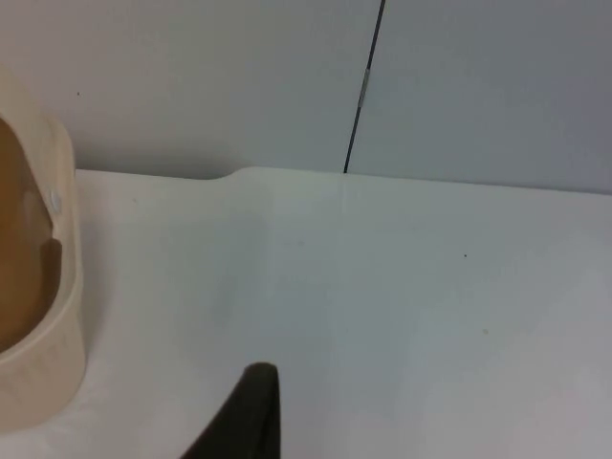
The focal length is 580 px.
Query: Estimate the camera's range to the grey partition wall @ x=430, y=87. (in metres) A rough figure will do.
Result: Around 0.59m
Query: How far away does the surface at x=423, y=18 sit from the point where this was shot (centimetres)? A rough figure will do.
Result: Around 53cm
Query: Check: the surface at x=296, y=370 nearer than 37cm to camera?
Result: No
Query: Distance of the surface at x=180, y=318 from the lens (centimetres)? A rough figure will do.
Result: Around 55cm
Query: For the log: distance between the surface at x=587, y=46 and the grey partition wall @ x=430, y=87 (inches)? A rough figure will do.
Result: Around 6in
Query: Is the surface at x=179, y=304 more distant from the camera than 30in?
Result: No
